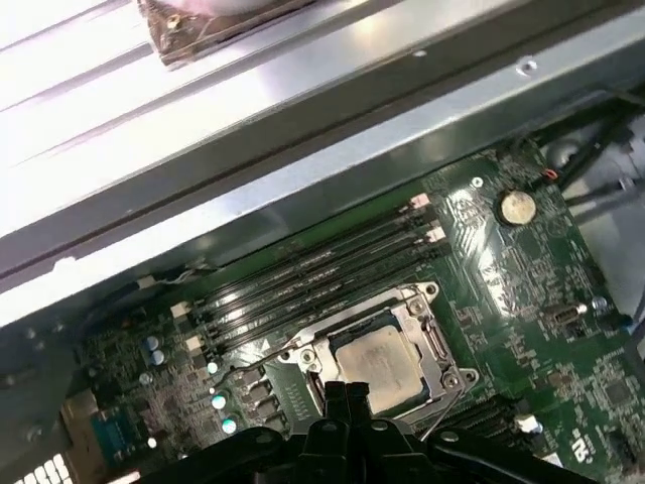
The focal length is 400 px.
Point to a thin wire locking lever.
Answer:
(443, 411)

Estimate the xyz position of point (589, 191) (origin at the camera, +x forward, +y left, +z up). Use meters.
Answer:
(0.254, -0.173, 0.036)

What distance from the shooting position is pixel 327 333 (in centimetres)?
23.3

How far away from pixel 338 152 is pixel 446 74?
0.031 meters

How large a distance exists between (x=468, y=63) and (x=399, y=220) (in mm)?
147

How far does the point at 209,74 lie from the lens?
272 mm

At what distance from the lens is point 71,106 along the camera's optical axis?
271 mm

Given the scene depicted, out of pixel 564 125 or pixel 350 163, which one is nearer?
pixel 350 163

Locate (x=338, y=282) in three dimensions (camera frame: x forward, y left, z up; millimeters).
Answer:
(237, -11, -21)

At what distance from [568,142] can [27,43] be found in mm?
369

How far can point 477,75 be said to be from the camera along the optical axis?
9.1 cm

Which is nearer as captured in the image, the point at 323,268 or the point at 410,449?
the point at 410,449

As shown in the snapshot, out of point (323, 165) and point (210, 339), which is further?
point (210, 339)

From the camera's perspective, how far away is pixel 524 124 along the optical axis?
231mm

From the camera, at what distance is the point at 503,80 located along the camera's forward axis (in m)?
0.091

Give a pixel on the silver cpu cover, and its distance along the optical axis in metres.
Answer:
[428,327], 0.229 metres

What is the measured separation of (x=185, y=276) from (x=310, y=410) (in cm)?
10.6

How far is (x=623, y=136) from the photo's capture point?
252 millimetres

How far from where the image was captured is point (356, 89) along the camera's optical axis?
0.296ft
